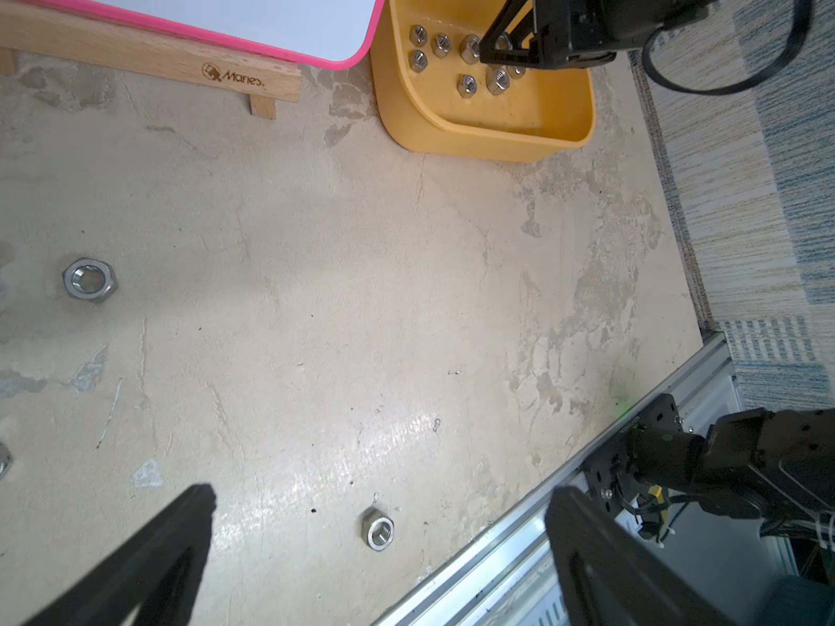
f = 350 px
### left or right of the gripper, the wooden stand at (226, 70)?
left

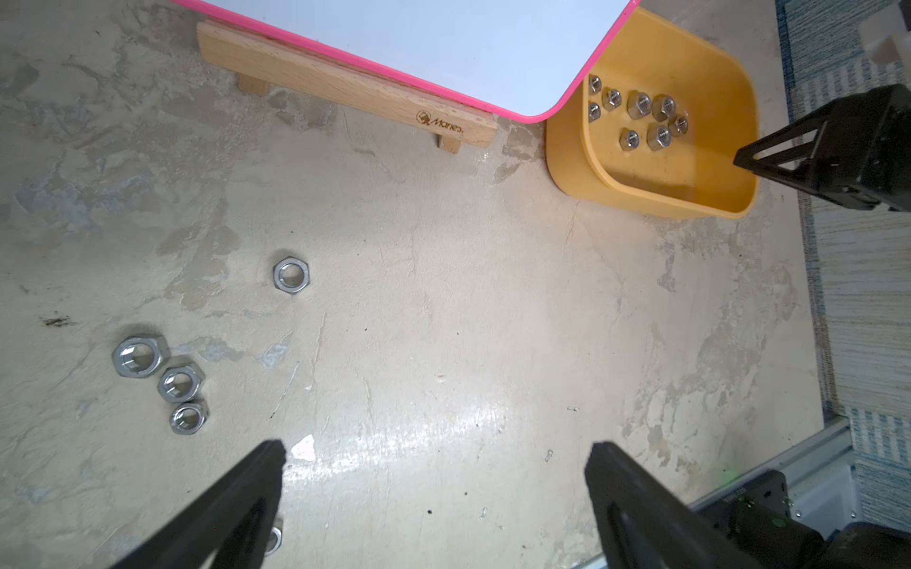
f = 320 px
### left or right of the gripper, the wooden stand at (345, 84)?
left

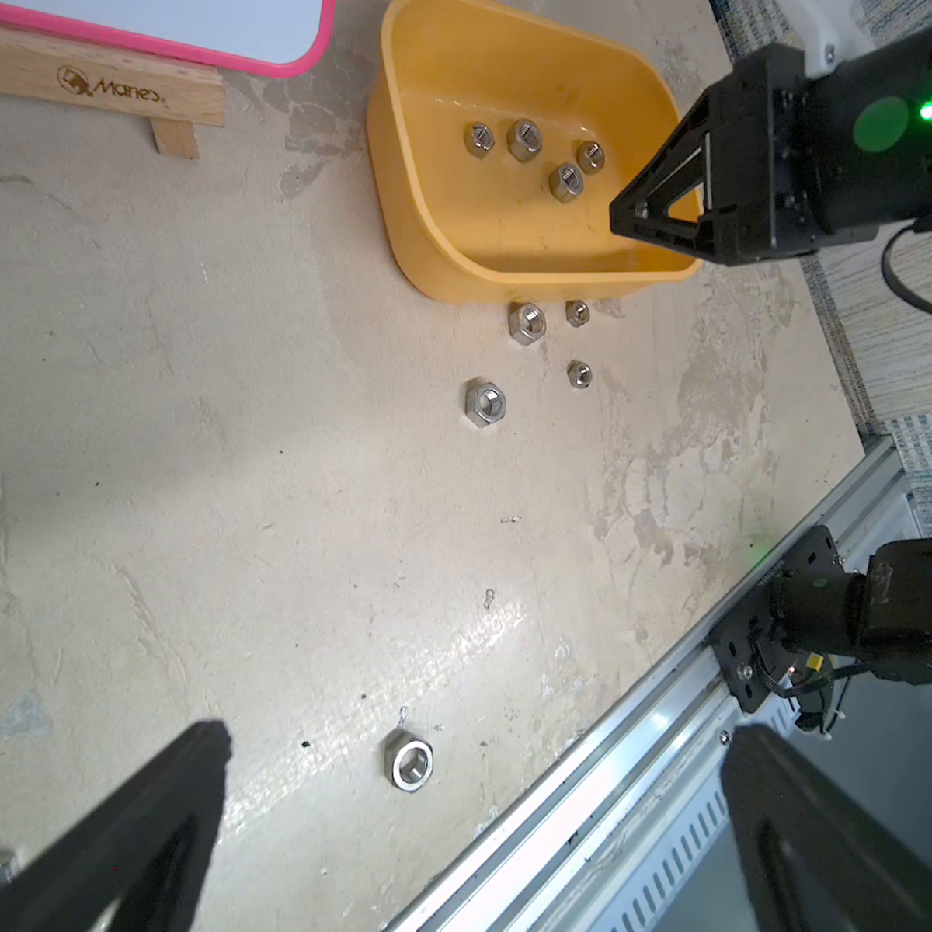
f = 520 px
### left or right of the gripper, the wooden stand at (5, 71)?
left

